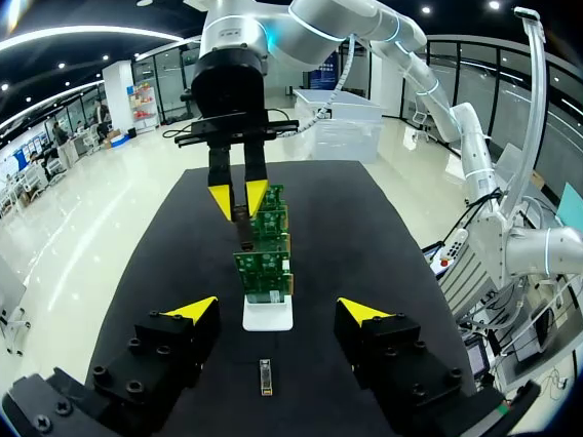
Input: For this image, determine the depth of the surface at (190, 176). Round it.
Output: about 73 centimetres
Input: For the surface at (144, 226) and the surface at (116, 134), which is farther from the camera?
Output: the surface at (116, 134)
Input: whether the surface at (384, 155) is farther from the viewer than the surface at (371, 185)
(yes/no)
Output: yes
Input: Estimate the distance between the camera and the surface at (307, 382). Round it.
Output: about 24 centimetres
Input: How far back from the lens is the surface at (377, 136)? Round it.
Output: about 236 centimetres
